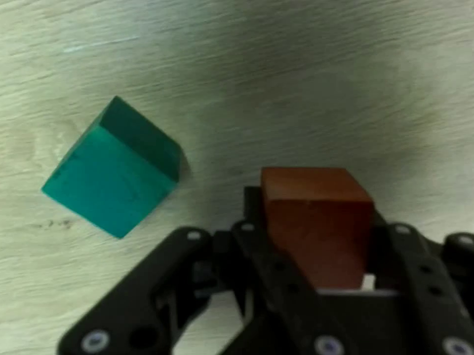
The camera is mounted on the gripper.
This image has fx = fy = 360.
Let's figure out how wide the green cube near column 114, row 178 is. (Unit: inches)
It measures about 2.0 in.
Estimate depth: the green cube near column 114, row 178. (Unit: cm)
Somewhere near 18.5 cm.
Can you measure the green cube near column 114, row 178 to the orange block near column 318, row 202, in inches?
Roughly 4.1 in.
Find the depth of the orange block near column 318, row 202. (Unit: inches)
5.3 in or so.
